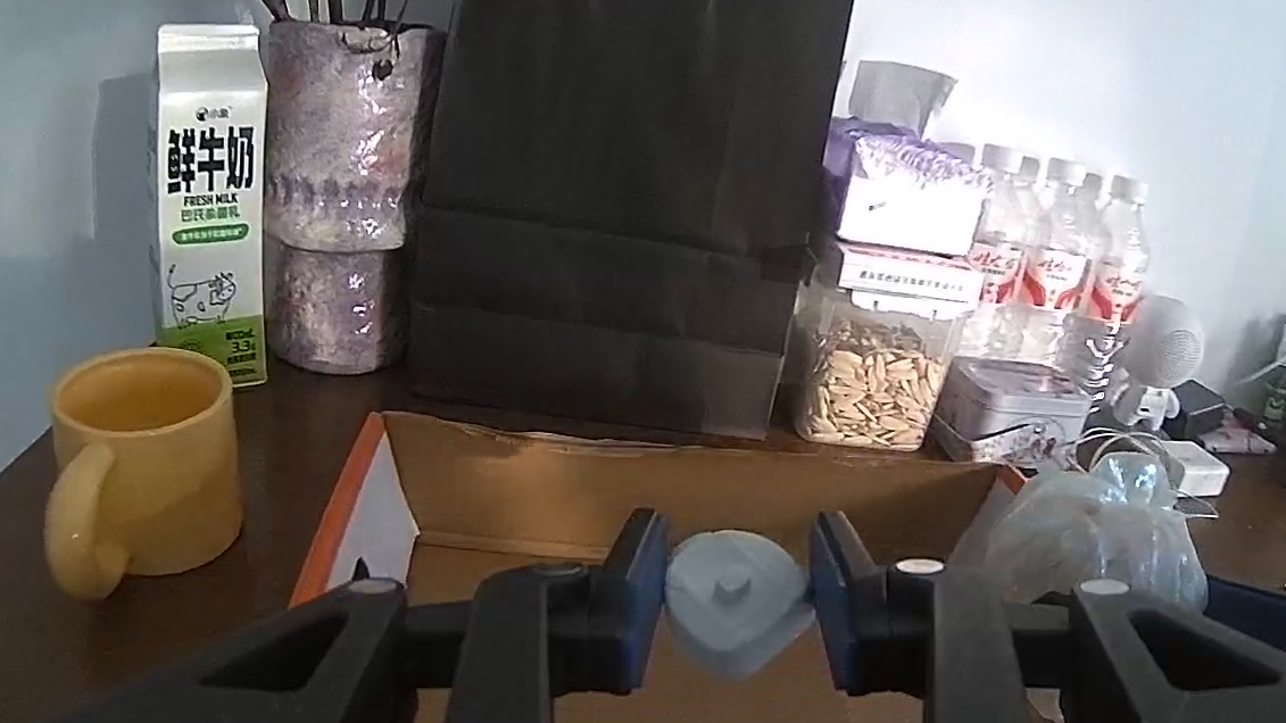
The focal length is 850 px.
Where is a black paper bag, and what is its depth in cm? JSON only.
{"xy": [630, 179], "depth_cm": 53.6}
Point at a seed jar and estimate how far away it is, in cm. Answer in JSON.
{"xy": [870, 384], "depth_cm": 58.6}
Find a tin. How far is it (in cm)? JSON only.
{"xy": [1017, 414], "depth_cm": 59.2}
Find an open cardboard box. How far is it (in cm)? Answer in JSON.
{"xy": [630, 472], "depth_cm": 40.0}
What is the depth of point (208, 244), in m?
0.452
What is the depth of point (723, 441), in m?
0.578
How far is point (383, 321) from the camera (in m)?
0.562
